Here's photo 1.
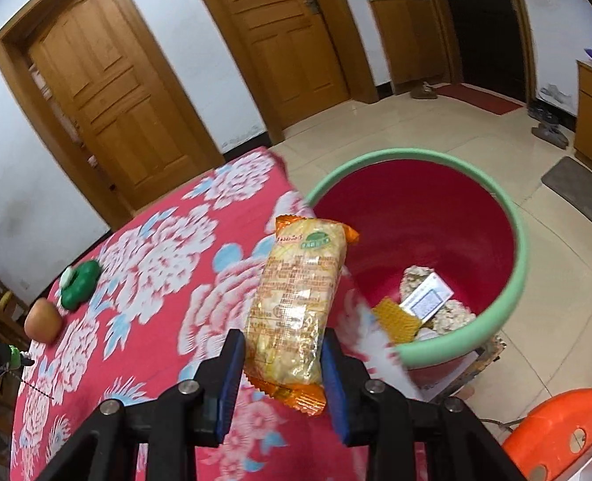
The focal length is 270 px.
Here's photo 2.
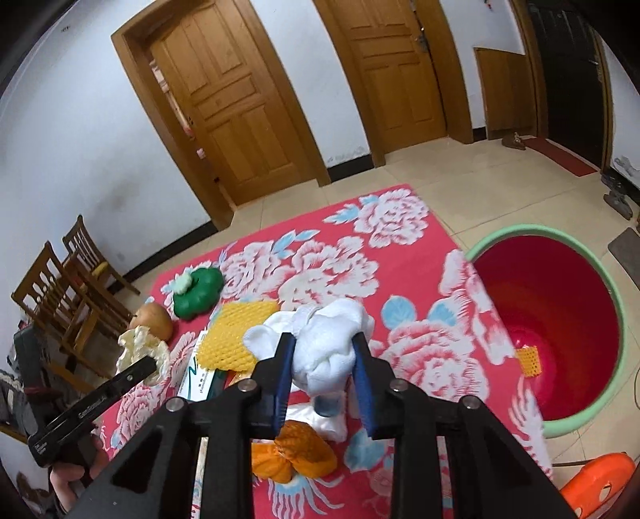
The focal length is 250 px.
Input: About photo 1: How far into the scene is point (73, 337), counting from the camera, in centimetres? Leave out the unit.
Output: 25.9
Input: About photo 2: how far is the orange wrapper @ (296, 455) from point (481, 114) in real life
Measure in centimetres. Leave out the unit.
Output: 243.0
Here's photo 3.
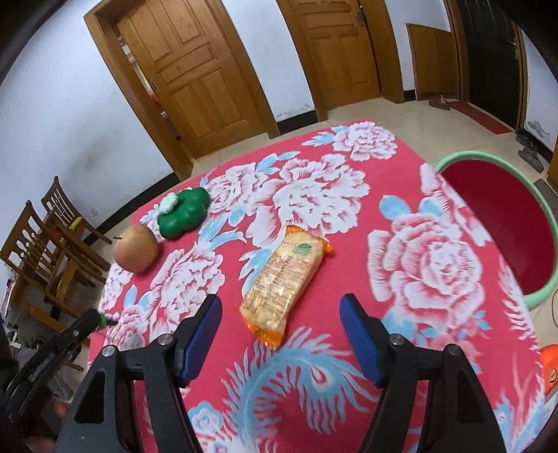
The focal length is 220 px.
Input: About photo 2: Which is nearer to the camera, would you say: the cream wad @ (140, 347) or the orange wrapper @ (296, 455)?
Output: orange wrapper
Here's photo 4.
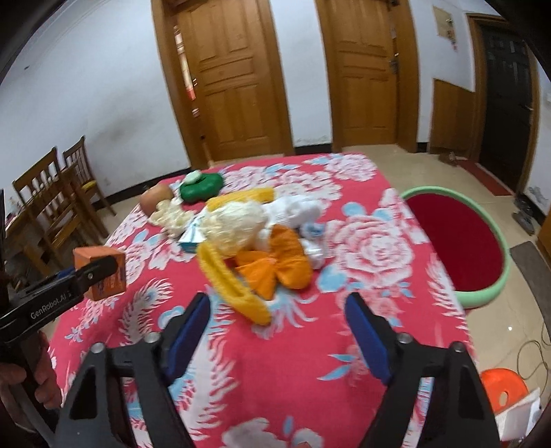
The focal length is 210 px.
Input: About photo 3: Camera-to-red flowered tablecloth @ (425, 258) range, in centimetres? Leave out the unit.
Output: 15.5
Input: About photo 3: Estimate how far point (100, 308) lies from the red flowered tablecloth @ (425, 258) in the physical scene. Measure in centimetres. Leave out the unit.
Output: 45.7
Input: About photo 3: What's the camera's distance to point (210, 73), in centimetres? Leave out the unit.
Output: 130.7
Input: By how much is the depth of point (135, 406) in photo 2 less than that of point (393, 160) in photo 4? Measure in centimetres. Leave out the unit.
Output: 141.4
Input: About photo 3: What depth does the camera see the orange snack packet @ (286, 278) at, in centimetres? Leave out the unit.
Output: 16.6
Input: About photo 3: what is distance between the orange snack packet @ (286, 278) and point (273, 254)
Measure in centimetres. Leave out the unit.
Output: 2.6
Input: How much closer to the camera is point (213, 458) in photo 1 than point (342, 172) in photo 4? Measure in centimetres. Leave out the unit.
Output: 25.9
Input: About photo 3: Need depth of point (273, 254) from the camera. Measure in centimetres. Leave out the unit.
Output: 18.3
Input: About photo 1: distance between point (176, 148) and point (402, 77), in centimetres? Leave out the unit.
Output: 193.6
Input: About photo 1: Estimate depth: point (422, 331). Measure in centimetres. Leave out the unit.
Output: 36.7
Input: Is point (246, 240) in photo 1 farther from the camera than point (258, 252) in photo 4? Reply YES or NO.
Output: YES
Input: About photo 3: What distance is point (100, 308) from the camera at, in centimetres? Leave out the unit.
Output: 25.7
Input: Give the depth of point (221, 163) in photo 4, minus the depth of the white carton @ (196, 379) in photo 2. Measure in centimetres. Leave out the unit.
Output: 185.1
